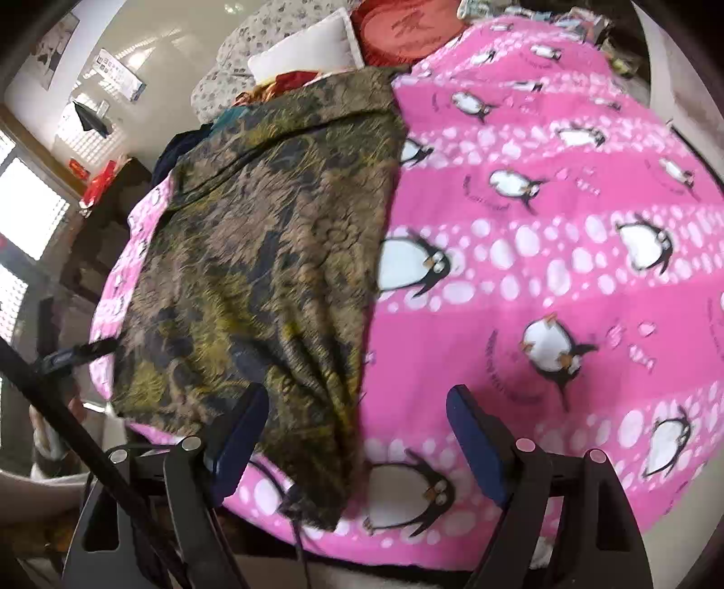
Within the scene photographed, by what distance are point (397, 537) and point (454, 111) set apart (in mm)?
365

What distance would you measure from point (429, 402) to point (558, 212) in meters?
0.165

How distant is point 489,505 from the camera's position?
4.40 inches

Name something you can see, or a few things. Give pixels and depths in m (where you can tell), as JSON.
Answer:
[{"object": "blanket", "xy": [543, 204], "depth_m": 0.165}, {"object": "dark table", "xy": [113, 190]}]

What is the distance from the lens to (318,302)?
0.166 meters

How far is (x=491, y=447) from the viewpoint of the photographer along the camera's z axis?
6.9 cm

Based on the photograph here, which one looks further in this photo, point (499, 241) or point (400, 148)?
point (400, 148)

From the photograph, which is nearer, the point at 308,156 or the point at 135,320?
the point at 308,156

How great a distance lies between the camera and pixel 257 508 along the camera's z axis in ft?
0.470

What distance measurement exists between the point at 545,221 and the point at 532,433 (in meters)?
0.143

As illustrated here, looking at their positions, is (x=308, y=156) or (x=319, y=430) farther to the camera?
(x=308, y=156)

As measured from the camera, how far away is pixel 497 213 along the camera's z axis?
0.585 ft

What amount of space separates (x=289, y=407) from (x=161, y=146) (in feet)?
6.848

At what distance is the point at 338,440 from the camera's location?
13.1 centimetres

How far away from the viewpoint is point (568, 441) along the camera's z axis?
0.359 feet

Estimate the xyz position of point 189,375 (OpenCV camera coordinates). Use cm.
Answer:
(-14.2, 5.4, 20.2)

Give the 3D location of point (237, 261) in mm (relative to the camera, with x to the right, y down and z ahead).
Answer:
(-118, -50, 256)

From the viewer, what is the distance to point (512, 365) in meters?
0.139
